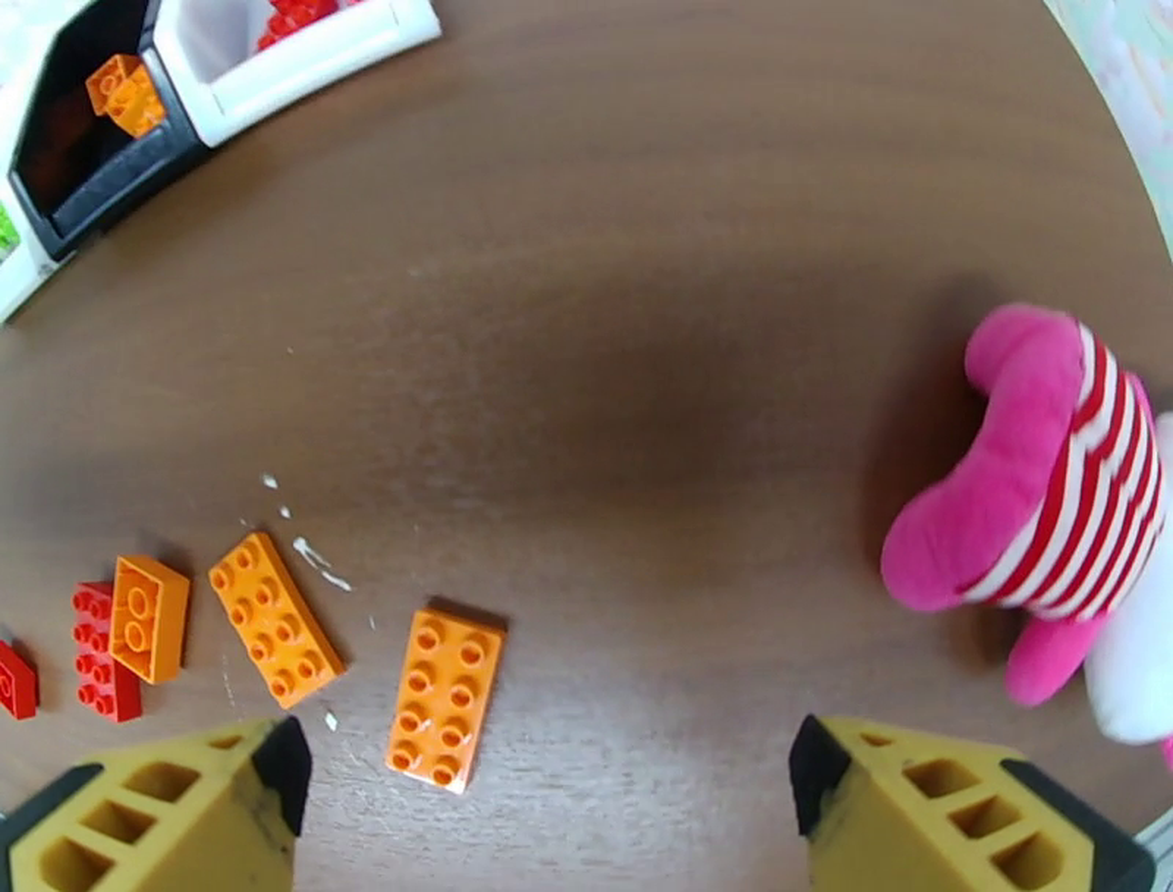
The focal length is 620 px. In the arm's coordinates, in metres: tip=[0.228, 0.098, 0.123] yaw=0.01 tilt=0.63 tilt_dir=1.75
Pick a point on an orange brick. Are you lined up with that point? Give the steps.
Orange brick: at (445, 700)
Where the gripper would land, going straight down: (615, 645)
Error right in the image ≈ -0.058 m
Error up in the image ≈ -0.019 m
Image right, in the arm's axes = (cos(yaw), sin(yaw)) = (cos(0.01), sin(0.01)) = (1.000, 0.010)
Image up, in the arm's axes = (-sin(yaw), cos(yaw)) = (-0.010, 1.000)
Move = error right · image right + error up · image up = -0.058 · (1.000, 0.010) + (-0.019) · (-0.010, 1.000) = (-0.058, -0.020) m
Goal = tip + move = (0.228, 0.098) + (-0.058, -0.020) = (0.170, 0.078) m
Distance to move = √((-0.058)² + (-0.020)²) = 0.061 m
Lined up (within 0.02 m)? 0.061 ≥ 0.02, so no
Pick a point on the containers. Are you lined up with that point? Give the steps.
Containers: at (293, 62)
Where the gripper would land, going straight down: (615, 645)
Error right in the image ≈ -0.128 m
Error up in the image ≈ 0.234 m
Image right, in the arm's axes = (cos(yaw), sin(yaw)) = (cos(0.01), sin(0.01)) = (1.000, 0.010)
Image up, in the arm's axes = (-sin(yaw), cos(yaw)) = (-0.010, 1.000)
Move = error right · image right + error up · image up = -0.128 · (1.000, 0.010) + 0.234 · (-0.010, 1.000) = (-0.130, 0.233) m
Goal = tip + move = (0.228, 0.098) + (-0.130, 0.233) = (0.098, 0.331) m
Distance to move = √((-0.130)² + 0.233²) = 0.267 m
Lined up (within 0.02 m)? 0.267 ≥ 0.02, so no
